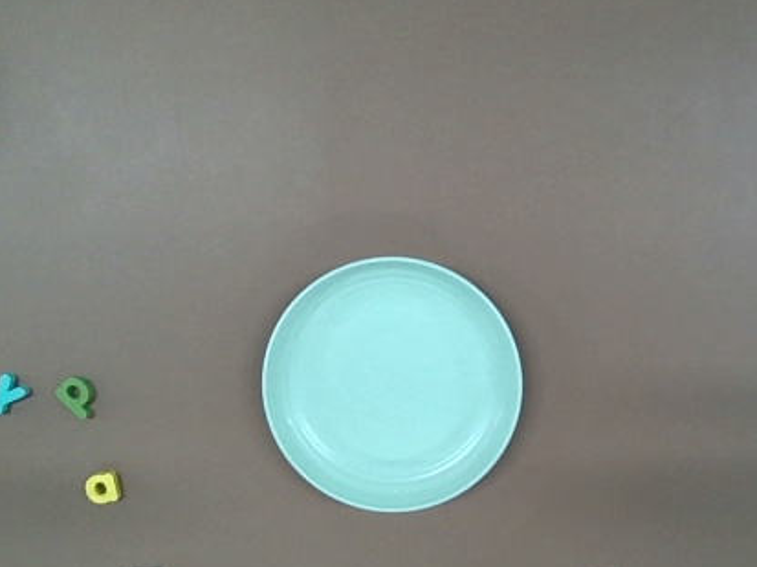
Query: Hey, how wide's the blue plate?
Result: It's about 0.199 m across.
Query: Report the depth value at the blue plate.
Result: About 0.561 m.
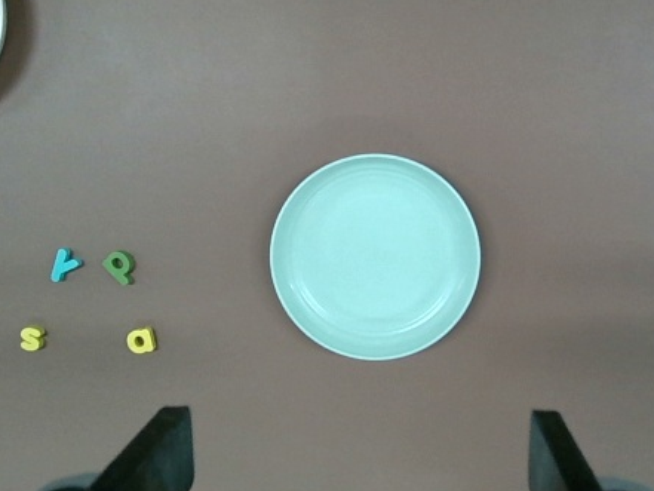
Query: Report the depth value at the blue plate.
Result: About 0.561 m.
